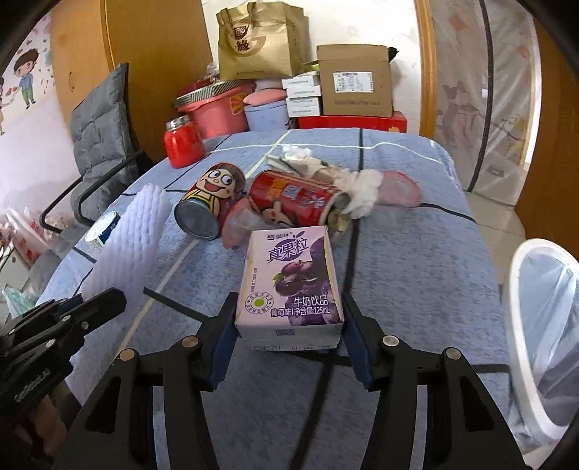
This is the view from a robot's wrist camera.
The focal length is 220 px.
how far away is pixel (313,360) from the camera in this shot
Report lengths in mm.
120 mm.
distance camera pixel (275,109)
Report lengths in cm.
71.3 cm.
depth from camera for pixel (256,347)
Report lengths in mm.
115 mm.
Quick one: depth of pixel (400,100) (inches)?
26.2 in.
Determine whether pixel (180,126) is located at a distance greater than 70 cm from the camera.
No.
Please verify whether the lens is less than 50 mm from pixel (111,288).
No.
